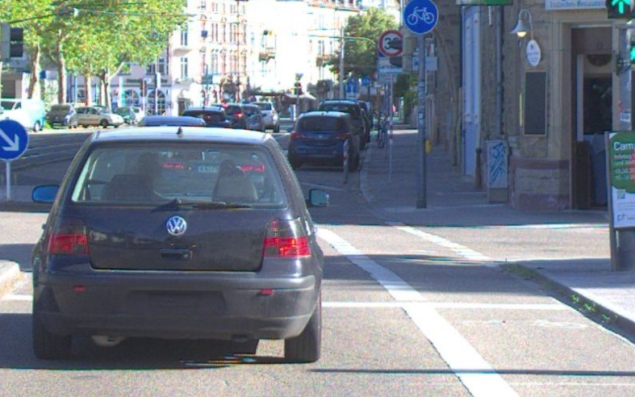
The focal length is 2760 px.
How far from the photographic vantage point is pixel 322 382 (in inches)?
618

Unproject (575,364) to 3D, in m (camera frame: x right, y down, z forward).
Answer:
(1.59, 1.01, 17.03)

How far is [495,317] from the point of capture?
2113 cm

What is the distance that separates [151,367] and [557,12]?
25.8m

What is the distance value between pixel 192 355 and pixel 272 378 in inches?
23.5

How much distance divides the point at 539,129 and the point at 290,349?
30.0 metres

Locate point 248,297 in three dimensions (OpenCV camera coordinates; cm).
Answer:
(-38, 54, 1520)

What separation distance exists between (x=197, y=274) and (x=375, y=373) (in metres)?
1.54

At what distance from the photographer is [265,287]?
15.3 m

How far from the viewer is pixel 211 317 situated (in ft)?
49.6

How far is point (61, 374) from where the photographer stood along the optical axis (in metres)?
15.9

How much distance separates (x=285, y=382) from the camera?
1567 cm

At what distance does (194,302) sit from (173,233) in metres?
0.41

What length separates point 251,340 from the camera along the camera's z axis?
1540 centimetres

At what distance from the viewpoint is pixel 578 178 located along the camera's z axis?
41393mm

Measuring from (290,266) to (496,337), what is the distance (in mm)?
3883

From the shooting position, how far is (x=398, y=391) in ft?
50.3

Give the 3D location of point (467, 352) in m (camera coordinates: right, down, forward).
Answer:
(0.97, 0.98, 17.83)
